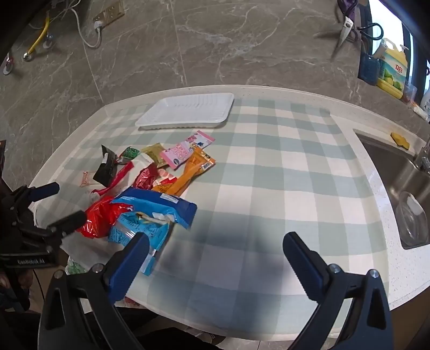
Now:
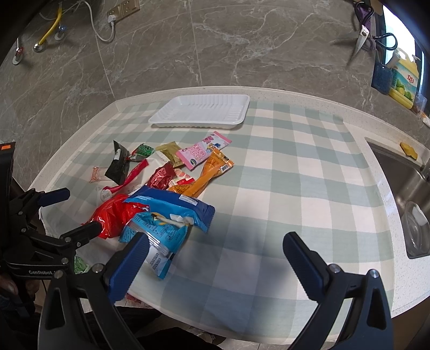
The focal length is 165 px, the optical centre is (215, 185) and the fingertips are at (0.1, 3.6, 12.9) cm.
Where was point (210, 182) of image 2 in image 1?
[192, 180]
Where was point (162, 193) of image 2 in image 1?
[144, 192]
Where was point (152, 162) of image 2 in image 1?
[137, 163]
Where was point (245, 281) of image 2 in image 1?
[228, 277]
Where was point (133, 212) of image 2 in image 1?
[119, 212]
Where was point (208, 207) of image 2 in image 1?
[190, 205]
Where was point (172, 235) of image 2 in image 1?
[154, 233]
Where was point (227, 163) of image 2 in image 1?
[208, 161]
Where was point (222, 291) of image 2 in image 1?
[206, 287]
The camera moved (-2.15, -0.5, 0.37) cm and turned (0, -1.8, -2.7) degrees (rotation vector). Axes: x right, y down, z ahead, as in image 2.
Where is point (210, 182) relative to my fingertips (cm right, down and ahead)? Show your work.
Same point in image 1: (192, 180)
Lens distortion: too large to triangulate
Depth ~ 29.1 cm
Right of the camera = (x - centre x) * depth / focal length = (210 - 215) * 29.1 / 165 = -0.9 cm
Down from the camera = (y - centre y) * depth / focal length = (182 - 185) * 29.1 / 165 = -0.5 cm
From the fingertips = (right, down, depth) - fingertips = (-0.9, -0.5, 29.1) - (0.1, 3.6, 12.9) = (-1.0, -4.1, 16.2) cm
Between the fingers? no
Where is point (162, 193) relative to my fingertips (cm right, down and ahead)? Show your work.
Same point in image 1: (144, 192)
Lens distortion: too large to triangulate
Depth ~ 23.0 cm
Right of the camera ~ -7.7 cm
Down from the camera ~ 1.0 cm
From the fingertips = (right, down, depth) - fingertips = (-7.7, 1.0, 23.0) - (0.1, 3.6, 12.9) = (-7.8, -2.6, 10.1) cm
Between the fingers? no
